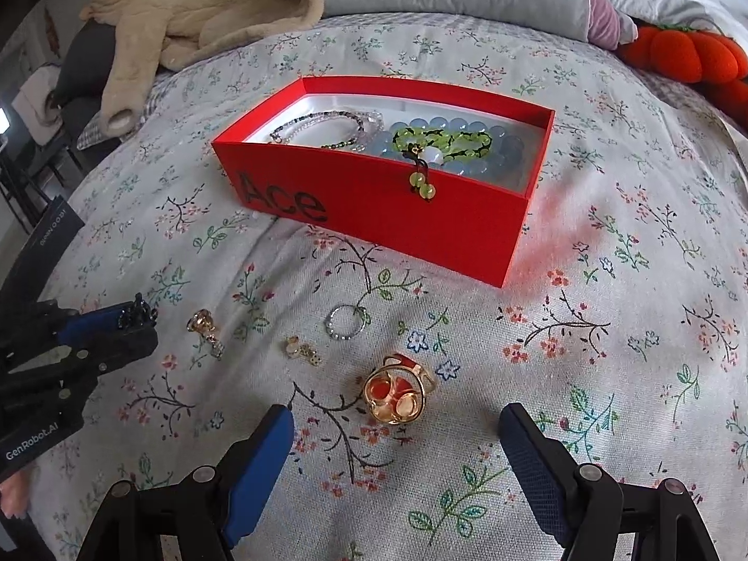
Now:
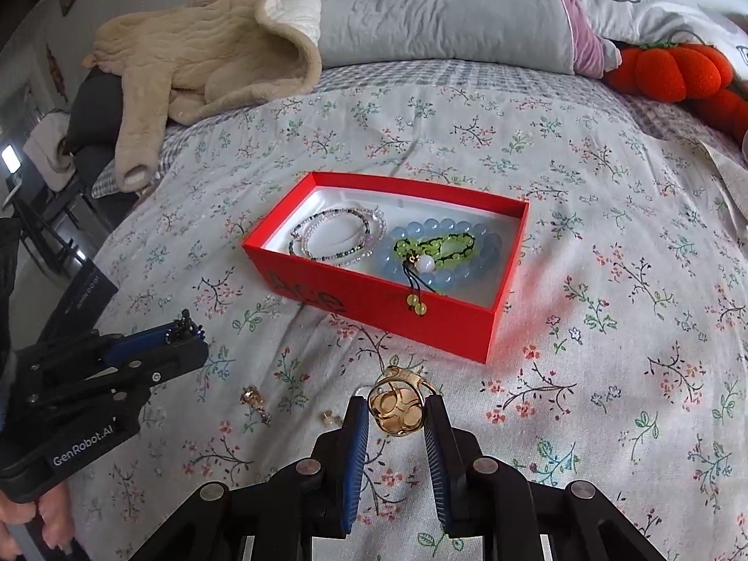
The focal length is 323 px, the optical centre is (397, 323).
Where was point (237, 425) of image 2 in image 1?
[183, 360]
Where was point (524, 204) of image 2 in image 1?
[550, 112]
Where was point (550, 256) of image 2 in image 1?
[571, 184]
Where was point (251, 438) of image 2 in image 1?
[197, 376]
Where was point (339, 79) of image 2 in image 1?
[341, 22]
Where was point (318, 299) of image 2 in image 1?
[295, 205]
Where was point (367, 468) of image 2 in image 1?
[341, 416]
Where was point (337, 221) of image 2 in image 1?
[327, 125]
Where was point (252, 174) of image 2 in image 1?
[238, 104]
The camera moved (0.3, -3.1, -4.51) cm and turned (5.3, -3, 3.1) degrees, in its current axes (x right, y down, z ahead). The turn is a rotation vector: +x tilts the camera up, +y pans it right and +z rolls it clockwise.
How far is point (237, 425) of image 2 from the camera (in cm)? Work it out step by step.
In image 1: (183, 360)
Lens distortion: too large to triangulate
Depth ≈ 19.7 cm
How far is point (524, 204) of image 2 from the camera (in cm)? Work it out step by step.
In image 1: (550, 112)
Lens distortion: too large to triangulate
Depth ≈ 18.4 cm
